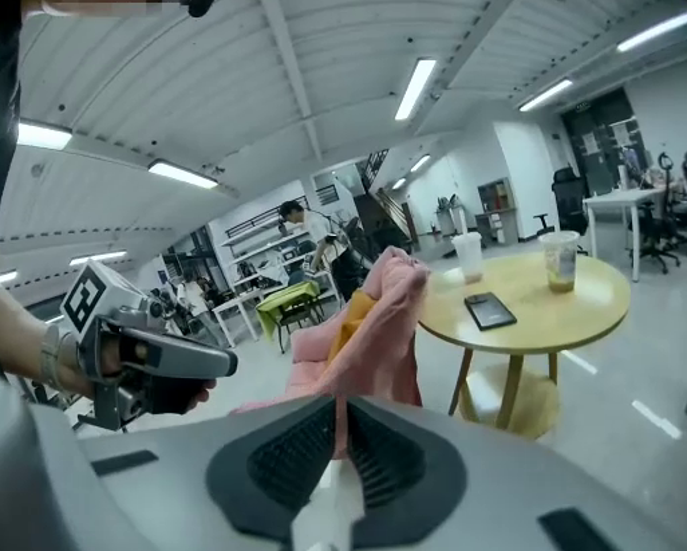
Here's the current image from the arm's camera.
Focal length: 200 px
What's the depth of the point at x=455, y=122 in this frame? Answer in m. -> 3.41
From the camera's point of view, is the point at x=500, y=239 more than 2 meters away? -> yes
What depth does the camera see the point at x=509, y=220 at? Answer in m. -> 3.22
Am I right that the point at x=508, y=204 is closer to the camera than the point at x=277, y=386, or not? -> no
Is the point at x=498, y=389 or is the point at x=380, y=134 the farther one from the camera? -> point at x=380, y=134
